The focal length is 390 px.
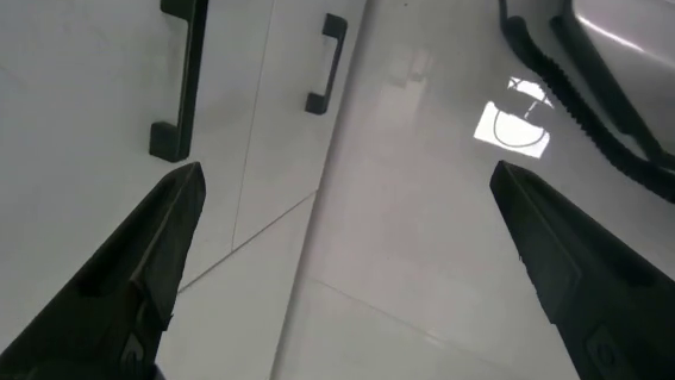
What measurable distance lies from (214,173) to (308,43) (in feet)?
0.467

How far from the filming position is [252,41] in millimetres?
256

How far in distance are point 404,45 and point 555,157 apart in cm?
25.5

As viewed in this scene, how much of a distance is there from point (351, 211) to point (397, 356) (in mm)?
281

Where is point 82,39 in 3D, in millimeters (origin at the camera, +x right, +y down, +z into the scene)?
(-101, -60, 150)

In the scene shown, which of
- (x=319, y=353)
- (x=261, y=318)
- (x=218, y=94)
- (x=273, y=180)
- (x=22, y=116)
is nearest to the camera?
(x=22, y=116)

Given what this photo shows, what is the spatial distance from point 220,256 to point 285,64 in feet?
0.536

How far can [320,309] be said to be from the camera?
73.2 centimetres

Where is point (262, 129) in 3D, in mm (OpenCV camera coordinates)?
(-59, -48, 308)

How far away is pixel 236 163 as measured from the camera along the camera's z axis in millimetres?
289

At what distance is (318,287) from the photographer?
722 millimetres

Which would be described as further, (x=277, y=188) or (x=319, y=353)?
(x=319, y=353)

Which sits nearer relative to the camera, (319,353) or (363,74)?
(363,74)

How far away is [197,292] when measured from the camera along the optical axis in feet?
0.999

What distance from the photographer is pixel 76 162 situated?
0.165 meters

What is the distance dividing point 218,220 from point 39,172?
14.9cm

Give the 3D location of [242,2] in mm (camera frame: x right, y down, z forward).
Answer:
(-57, -112, 233)

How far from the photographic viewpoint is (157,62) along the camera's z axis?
0.189 metres

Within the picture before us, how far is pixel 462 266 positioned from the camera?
613 mm

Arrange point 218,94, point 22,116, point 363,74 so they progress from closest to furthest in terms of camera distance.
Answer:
point 22,116 → point 218,94 → point 363,74

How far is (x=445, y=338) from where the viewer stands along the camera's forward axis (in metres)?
0.651

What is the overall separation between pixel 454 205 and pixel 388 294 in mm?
197
